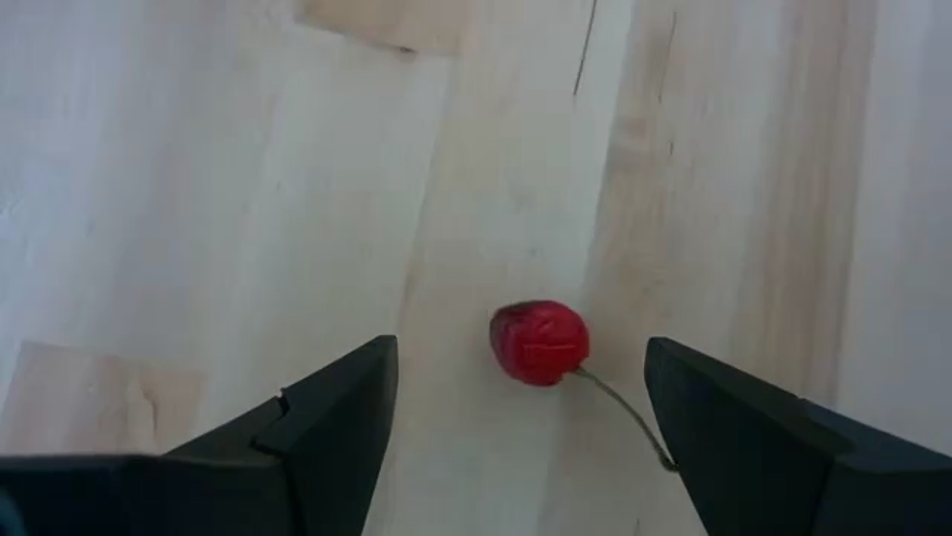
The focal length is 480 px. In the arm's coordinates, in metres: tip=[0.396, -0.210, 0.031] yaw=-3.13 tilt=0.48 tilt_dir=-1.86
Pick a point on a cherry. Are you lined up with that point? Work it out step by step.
Cherry: pixel (539, 341)
Spot straight below the gripper: (520, 355)
Offset right in the picture: about 0.005 m
Offset up in the picture: about 0.004 m
Picture right, in the arm's axes = (cos(yaw), sin(yaw)) = (cos(-3.13), sin(-3.13)) = (-1.000, -0.012)
Picture up, in the arm's axes = (-sin(yaw), cos(yaw)) = (0.012, -1.000)
Move = offset right * picture right + offset up * picture up = 0.005 * (-1.000, -0.012) + 0.004 * (0.012, -1.000) = (-0.005, -0.004) m
Goal = tip + move = (0.396, -0.210) + (-0.005, -0.004) = (0.391, -0.214) m
Length of the move = sqrt((-0.005)^2 + (-0.004)^2) = 0.006 m
Lined up (within 0.02 m)? 0.006 < 0.02, so yes
